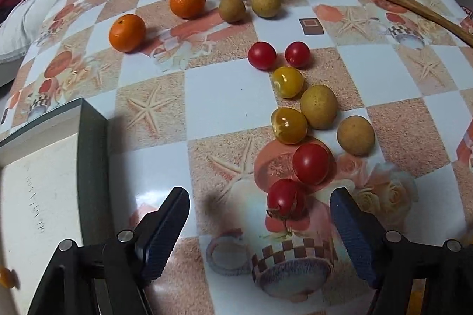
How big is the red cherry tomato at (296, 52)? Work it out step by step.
Physical span ~ 2.0 cm
Endpoints: (292, 42), (303, 66)
Span in pixels = sqrt((303 - 292)**2 + (66 - 42)**2) = 26 px
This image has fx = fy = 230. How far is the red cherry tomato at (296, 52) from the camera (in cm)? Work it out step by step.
Depth = focal length * physical span / span in pixels = 230 * 2.0 / 26 = 17.7 cm
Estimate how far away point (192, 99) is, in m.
0.166
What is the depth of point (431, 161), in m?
0.140
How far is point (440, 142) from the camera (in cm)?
14.7
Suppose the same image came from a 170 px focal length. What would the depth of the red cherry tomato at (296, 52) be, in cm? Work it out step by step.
Depth = focal length * physical span / span in pixels = 170 * 2.0 / 26 = 13.1 cm
